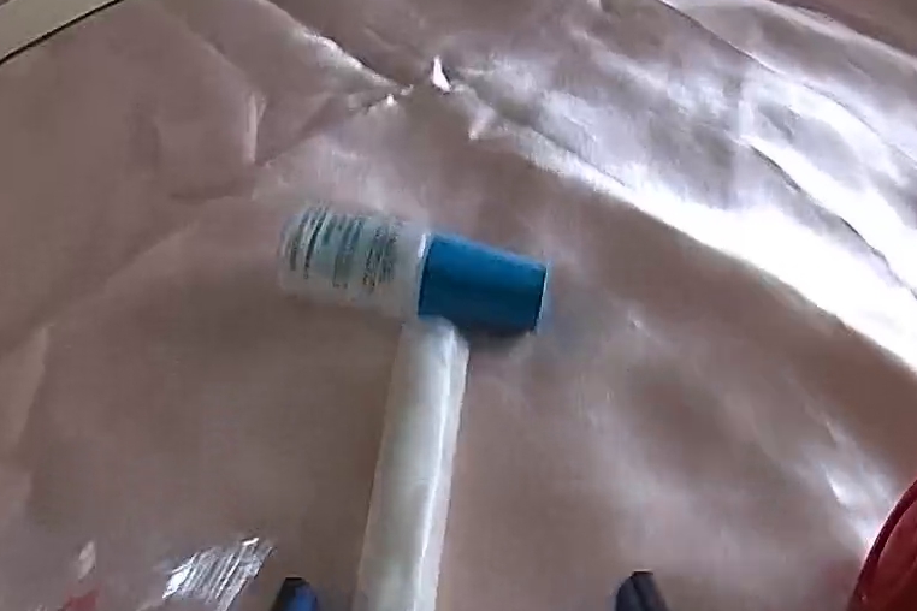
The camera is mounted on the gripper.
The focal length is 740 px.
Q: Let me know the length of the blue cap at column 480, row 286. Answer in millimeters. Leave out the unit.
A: 25
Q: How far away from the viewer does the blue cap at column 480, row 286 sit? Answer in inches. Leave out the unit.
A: 5.8
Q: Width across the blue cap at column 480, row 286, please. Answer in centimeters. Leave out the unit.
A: 1.7
